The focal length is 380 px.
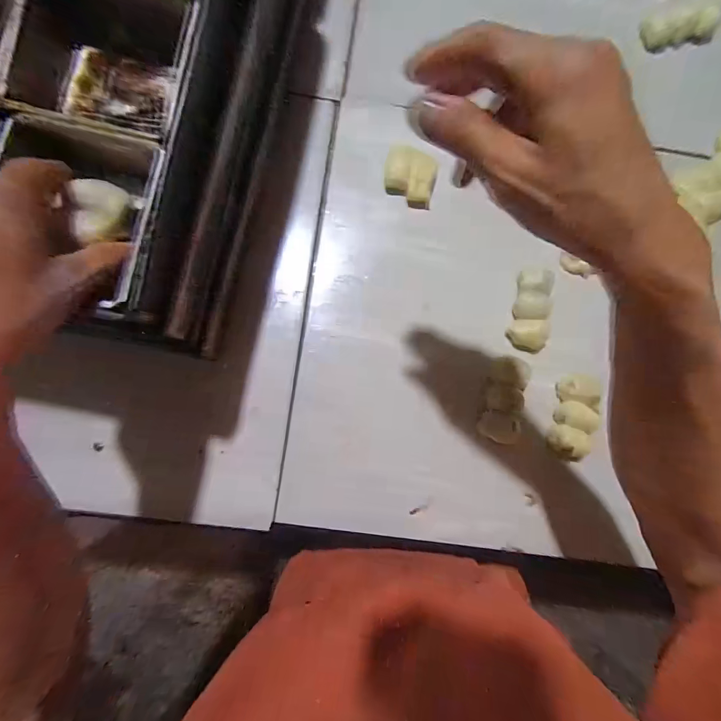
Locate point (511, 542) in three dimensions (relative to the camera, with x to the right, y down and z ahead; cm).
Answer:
(16.3, 19.6, 41.0)

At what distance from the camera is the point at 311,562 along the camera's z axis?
39.3 centimetres

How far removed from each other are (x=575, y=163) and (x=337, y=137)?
1.207 feet

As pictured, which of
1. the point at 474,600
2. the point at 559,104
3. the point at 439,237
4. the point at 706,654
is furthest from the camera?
the point at 439,237

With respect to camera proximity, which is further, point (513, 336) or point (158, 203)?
point (513, 336)

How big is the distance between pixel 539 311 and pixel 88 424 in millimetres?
577

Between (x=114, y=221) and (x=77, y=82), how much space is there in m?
0.123

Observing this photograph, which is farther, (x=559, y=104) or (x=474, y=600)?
(x=474, y=600)

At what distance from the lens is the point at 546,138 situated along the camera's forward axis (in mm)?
159

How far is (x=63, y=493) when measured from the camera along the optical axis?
48.0 cm

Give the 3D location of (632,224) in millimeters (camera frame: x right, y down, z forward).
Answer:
(113, -57, 158)

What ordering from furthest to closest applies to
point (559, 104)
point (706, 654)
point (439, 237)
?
point (439, 237) → point (706, 654) → point (559, 104)

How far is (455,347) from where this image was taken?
42.2 centimetres

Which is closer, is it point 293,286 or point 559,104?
point 559,104

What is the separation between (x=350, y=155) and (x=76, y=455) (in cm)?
50.6

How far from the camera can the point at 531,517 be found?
1.355 ft

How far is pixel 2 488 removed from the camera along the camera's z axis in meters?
0.204

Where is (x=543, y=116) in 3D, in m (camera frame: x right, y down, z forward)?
(0.076, -0.101, 0.157)

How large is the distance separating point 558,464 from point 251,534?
33.7 centimetres

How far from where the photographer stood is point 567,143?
0.155m

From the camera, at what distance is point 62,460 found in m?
0.465

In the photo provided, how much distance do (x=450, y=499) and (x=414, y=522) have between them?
47 mm

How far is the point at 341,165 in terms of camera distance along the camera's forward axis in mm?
448
